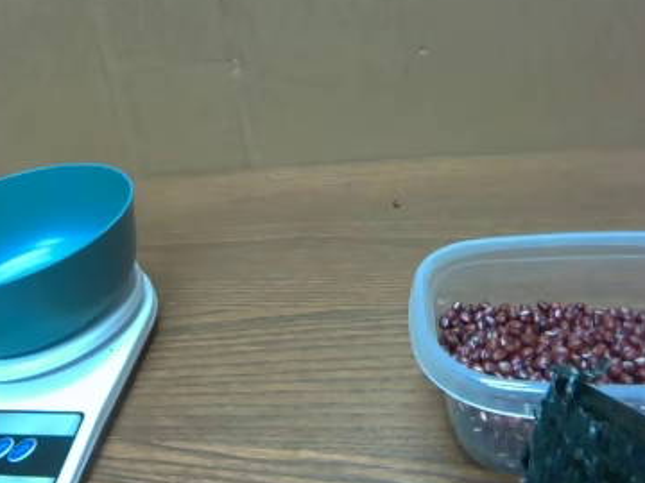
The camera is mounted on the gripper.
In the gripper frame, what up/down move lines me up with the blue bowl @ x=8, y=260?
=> Down: 16.0 cm
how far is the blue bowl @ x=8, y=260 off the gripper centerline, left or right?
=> Left: 19.5 cm
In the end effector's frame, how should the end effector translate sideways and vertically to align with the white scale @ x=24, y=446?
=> Left: 12.9 cm; down: 18.4 cm
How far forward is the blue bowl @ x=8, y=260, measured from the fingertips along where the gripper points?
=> Around 30.8 cm
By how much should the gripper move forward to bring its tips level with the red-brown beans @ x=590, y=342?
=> Around 15.7 cm
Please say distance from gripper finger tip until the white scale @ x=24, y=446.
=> Around 27.3 cm
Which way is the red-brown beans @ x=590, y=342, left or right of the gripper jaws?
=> Right
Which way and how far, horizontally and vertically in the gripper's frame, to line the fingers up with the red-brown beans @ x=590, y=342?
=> Right: 16.1 cm; down: 11.4 cm
